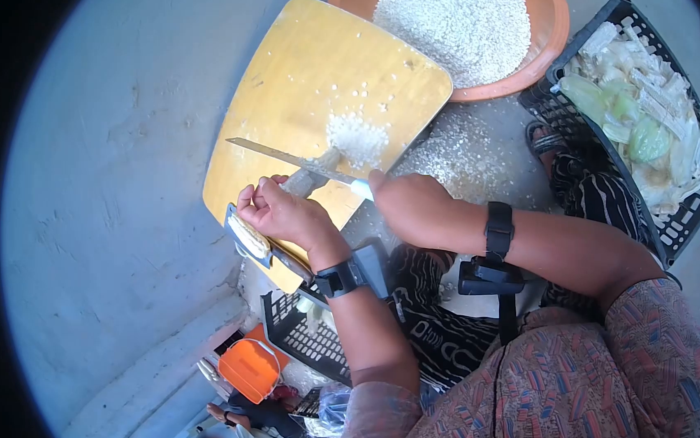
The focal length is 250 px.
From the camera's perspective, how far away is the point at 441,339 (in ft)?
1.115

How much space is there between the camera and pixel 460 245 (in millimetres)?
221

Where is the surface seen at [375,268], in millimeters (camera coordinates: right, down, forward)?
(28, 54, 276)

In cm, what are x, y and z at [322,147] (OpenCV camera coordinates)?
(-5.0, -12.7, 43.6)

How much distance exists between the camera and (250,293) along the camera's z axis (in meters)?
1.203

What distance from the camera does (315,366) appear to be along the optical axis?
2.410 feet

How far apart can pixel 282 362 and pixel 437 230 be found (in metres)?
1.198

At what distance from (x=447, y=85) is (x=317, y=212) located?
0.260 m

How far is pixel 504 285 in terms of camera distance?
0.210 metres

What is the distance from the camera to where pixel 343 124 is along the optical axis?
0.404 metres

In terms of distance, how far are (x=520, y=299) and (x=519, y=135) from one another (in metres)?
0.508

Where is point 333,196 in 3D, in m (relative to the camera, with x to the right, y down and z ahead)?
(-0.031, -0.042, 0.465)

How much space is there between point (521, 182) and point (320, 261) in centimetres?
56.4

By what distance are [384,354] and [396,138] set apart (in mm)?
306

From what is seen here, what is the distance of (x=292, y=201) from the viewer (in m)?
0.275

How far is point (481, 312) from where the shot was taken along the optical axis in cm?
70.0

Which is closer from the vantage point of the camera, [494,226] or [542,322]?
[494,226]

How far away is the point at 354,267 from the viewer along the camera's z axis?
29.3 centimetres

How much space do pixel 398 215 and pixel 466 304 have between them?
617 millimetres
